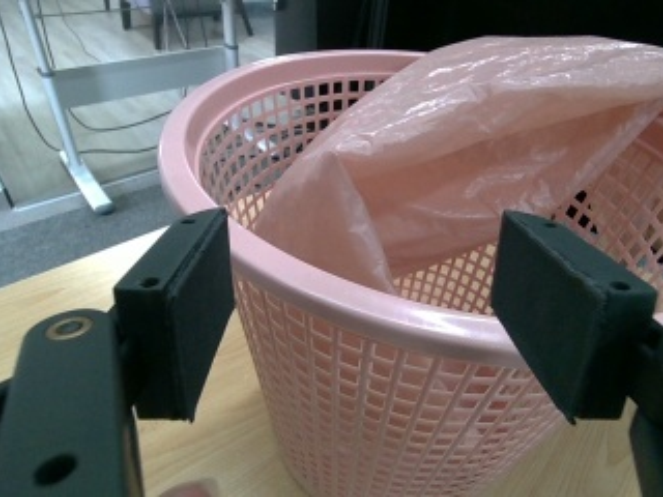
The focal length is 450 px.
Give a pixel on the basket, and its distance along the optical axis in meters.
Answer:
(394,413), 0.177 meters

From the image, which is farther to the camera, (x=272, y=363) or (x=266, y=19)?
(x=266, y=19)

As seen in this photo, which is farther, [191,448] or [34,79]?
[34,79]

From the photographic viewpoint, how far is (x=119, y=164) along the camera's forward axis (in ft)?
6.07

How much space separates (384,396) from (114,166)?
1.94 m

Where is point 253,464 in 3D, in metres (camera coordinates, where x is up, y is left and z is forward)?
(-0.163, 0.058, 0.336)

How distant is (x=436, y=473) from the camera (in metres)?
0.21

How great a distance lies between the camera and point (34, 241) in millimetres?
1448

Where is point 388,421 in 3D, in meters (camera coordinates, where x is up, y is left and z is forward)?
(-0.071, -0.023, 0.183)

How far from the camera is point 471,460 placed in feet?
0.67

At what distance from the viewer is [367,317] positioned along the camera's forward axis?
12.0cm

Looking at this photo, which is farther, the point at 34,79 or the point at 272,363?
the point at 34,79

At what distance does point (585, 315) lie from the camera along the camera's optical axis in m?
0.07

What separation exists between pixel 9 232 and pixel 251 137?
157.4cm

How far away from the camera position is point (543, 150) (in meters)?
0.22

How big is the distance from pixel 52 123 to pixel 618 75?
240.7 cm

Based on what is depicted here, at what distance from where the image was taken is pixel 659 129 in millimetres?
241

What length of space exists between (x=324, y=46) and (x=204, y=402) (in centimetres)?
163.1
